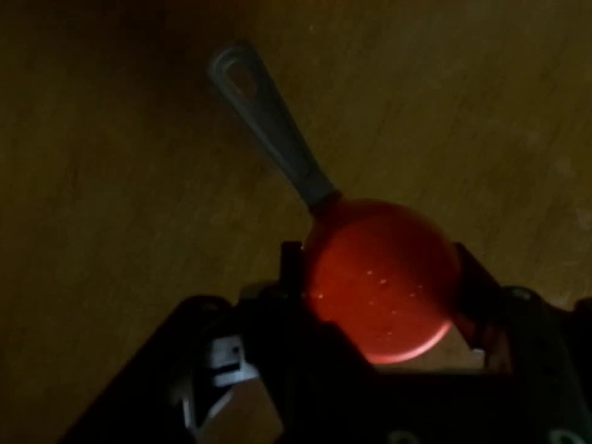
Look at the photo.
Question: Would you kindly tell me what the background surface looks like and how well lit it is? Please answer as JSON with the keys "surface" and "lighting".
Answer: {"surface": "plain brown, possibly wooden", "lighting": "dim"}

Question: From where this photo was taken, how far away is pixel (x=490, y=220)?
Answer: 23.8 cm

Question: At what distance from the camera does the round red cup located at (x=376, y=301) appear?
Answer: 14.1 cm

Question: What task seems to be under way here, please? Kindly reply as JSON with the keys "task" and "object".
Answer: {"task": "grasping or holding an object with the gripper", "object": "round red utensil with a grey handle"}

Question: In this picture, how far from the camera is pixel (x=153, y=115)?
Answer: 21.1 cm

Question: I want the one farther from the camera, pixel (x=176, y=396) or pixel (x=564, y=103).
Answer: pixel (x=564, y=103)

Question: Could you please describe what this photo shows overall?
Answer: A dark gripper at the bottom of the view has its jaws on either side of a round red object with a grey handle, which looks like a measuring cup or small ladle. The handle points toward the upper left and has a hole near its end. The scene is dimly lit, with a plain brownish surface behind.

